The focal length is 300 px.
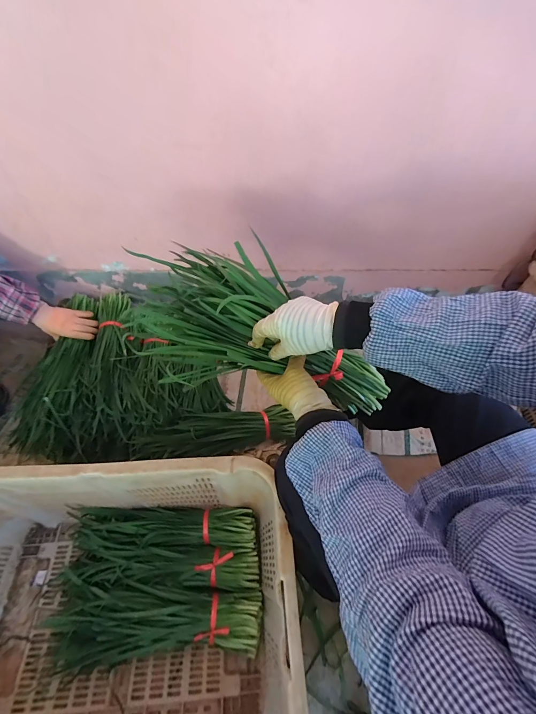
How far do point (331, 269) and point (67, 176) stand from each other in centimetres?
67.0

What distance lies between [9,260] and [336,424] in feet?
2.946

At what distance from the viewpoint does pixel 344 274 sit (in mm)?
880

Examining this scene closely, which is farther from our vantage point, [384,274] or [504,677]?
[384,274]

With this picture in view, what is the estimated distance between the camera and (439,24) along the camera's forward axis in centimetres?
55.5

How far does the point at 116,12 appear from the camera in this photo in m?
0.464

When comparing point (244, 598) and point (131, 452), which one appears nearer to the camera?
point (244, 598)

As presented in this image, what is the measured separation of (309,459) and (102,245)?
0.763 meters

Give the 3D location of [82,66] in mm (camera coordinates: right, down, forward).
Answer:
(-312, -490, 504)

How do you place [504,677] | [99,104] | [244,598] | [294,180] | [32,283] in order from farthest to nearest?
[32,283]
[294,180]
[244,598]
[99,104]
[504,677]

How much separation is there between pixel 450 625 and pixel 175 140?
0.791 metres

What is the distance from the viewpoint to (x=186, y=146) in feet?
1.977

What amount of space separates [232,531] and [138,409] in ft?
1.220

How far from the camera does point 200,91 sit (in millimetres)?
538

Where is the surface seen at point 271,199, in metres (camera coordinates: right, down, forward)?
(0.008, -0.373, 0.710)

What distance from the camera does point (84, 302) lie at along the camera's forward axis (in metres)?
0.845

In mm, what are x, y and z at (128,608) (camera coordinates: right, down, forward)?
(-270, 489, 581)

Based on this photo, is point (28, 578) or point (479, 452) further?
point (28, 578)

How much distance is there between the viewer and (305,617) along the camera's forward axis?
0.655m

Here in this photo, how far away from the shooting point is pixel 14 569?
0.659 meters

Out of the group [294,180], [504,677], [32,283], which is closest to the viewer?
[504,677]

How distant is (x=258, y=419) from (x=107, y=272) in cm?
57.7

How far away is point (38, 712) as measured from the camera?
55.0 cm
